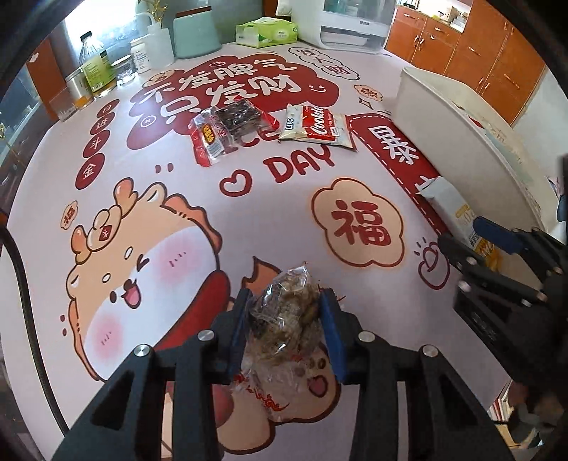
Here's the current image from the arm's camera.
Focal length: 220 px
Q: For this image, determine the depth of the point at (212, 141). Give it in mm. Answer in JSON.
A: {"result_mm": 199}
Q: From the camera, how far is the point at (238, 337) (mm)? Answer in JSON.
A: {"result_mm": 83}
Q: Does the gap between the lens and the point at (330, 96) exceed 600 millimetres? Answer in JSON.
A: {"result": false}
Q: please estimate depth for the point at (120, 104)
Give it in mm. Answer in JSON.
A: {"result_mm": 263}
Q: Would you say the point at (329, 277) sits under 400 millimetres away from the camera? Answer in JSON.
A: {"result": true}
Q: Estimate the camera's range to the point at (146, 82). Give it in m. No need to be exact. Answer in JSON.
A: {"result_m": 0.30}
